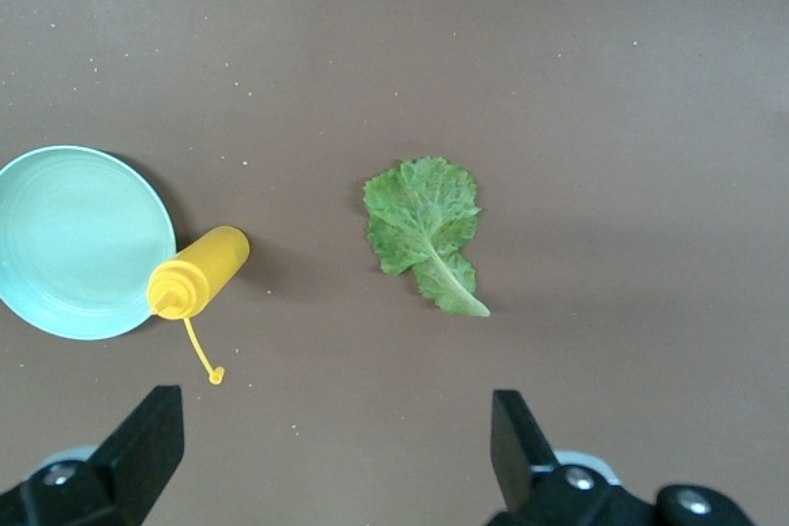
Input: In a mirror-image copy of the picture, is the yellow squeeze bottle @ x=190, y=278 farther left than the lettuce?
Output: no
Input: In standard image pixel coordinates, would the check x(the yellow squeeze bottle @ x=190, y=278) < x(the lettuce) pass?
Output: yes
